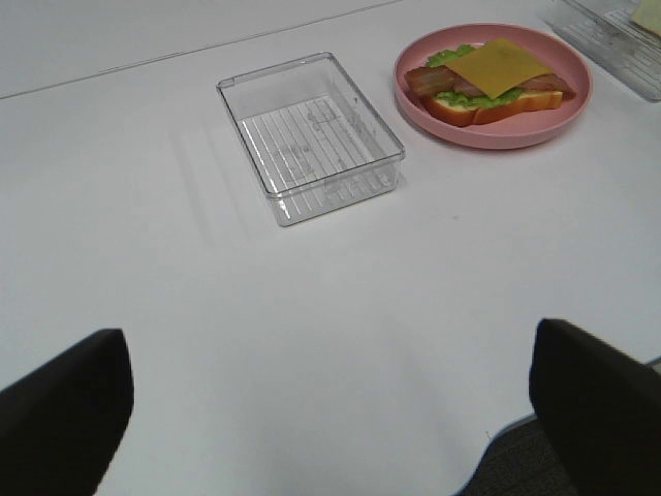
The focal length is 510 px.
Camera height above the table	0.356 metres.
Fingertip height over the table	0.244 metres.
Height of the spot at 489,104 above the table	0.026 metres.
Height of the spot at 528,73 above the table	0.036 metres.
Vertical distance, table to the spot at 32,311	0.000 metres.
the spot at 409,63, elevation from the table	0.019 metres.
